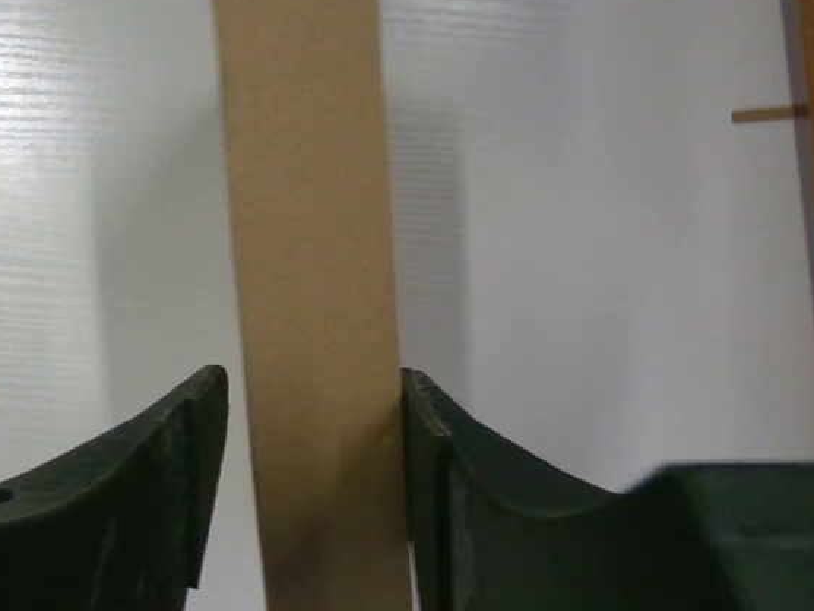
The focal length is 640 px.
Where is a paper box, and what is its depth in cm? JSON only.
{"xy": [304, 176], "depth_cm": 11.9}
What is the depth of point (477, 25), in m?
0.25
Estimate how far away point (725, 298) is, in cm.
27.9
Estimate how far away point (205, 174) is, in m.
0.24
